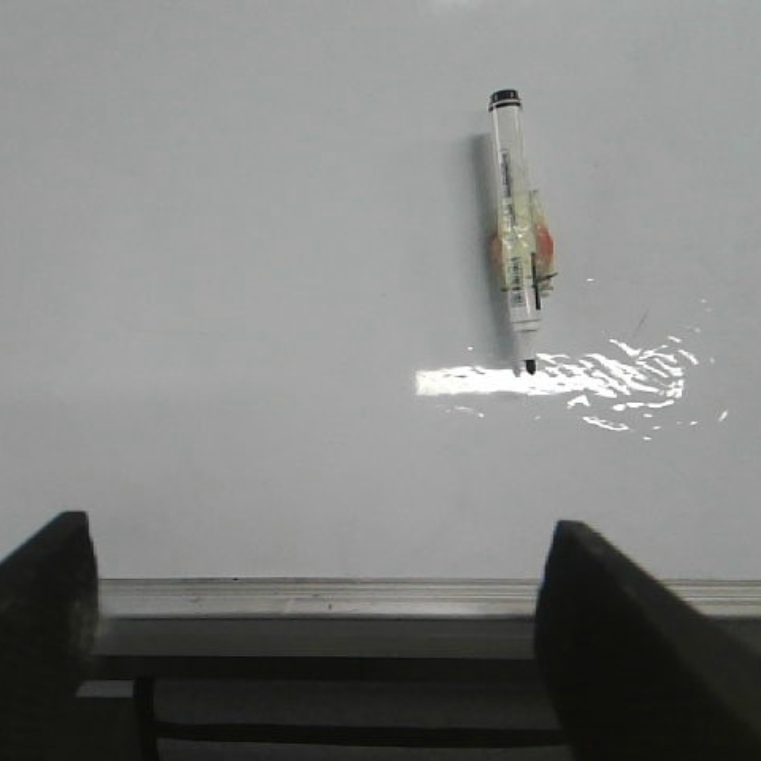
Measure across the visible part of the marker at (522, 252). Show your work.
True size ≈ 13.7 cm
Opposite edges: (514, 91), (529, 373)
Size in the image = sqrt((529 - 514)^2 + (373 - 91)^2) = 282 px
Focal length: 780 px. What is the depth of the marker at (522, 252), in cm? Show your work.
Depth = focal length * true size / size in the image = 780 * 13.7 / 282 = 37.9 cm
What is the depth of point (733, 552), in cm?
38.1
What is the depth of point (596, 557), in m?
0.100
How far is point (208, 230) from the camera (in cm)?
40.5
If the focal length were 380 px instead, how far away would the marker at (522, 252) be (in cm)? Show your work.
Depth = focal length * true size / size in the image = 380 * 13.7 / 282 = 18.5 cm
